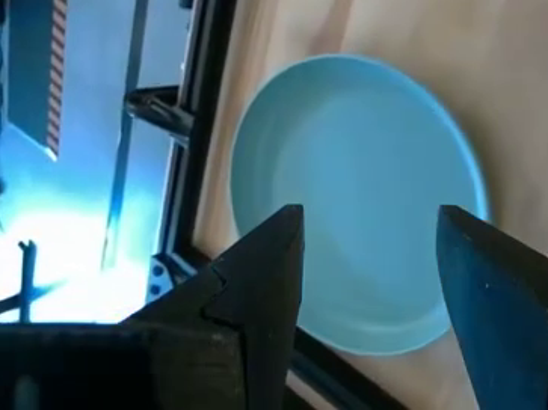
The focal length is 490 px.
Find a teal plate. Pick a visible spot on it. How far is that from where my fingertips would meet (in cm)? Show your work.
Where the fingertips would meet: pixel (377, 228), depth ≈ 11.0 cm
Teal plate: pixel (352, 199), depth ≈ 31.5 cm
Ahead = object depth − fingertip depth = 31.5 − 11.0 = 20.5 cm
Right of the fingertips ≈ 0.3 cm
Down from the fingertips ≈ 1.7 cm
Straight-line distance = √(ahead² + right² + down²) = √(20.5² + 0.3² + 1.7²) = 20.6 cm
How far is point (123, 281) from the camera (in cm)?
211.3
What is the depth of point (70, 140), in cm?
221.3
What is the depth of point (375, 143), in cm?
30.0
